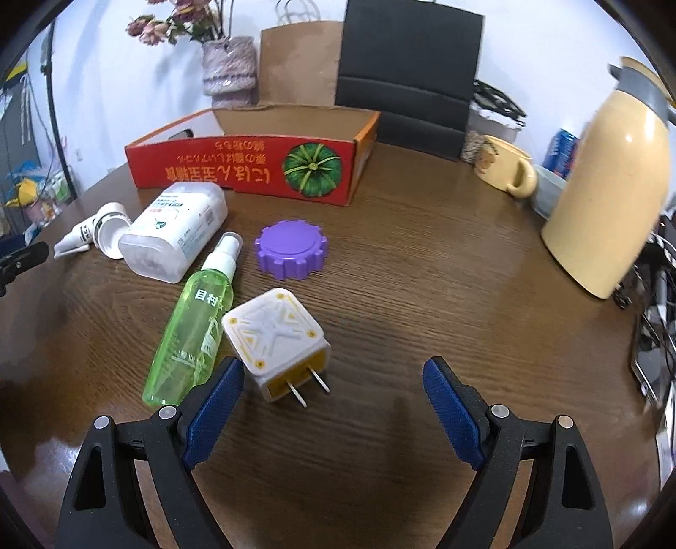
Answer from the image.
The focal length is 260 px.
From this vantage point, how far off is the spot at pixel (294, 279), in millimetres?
around 181 mm
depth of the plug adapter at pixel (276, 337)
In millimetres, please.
around 113 mm
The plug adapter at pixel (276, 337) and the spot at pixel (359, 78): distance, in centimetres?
around 47.9 cm
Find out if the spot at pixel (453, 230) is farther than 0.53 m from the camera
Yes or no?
no
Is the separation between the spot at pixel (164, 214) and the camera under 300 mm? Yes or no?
yes
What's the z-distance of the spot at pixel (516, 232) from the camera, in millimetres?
around 260 mm
